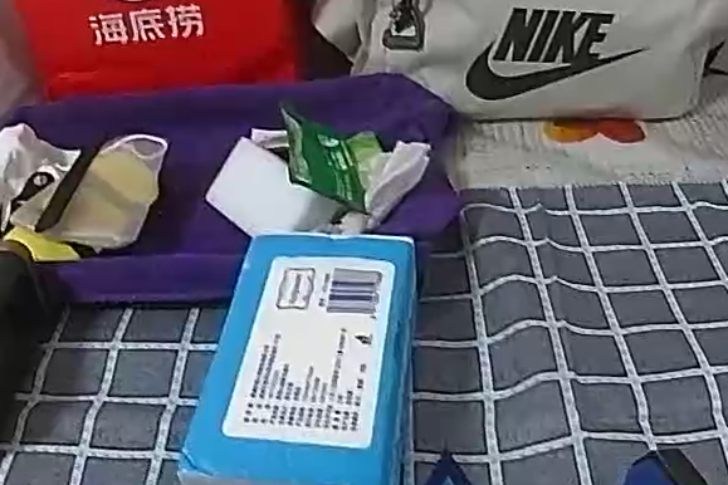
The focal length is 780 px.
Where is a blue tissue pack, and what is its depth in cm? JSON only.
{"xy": [311, 378], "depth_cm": 34.2}
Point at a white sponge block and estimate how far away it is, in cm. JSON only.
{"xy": [267, 179], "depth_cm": 48.3}
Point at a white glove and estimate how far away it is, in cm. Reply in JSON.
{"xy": [14, 155], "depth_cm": 54.6}
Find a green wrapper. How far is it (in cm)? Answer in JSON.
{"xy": [328, 147], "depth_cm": 52.7}
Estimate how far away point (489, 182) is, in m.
0.538
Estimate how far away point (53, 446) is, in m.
0.392
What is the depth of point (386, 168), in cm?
48.7
